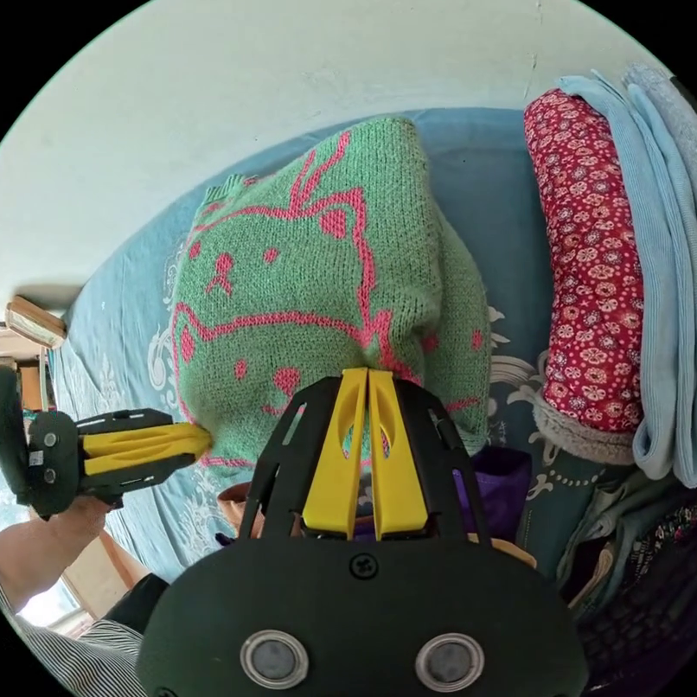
range to the spot at pixel (444, 166) (millimeters): 190
camera depth of the spot at pixel (529, 364) (millimeters): 167
farther from lens, the spot at pixel (416, 505) or the spot at pixel (507, 367): spot at pixel (507, 367)
depth reading for the spot at pixel (559, 372) (millimeters): 118
lens-to-spot at pixel (525, 281) distance (millimeters): 169
the spot at pixel (496, 178) z-depth (millimeters): 175
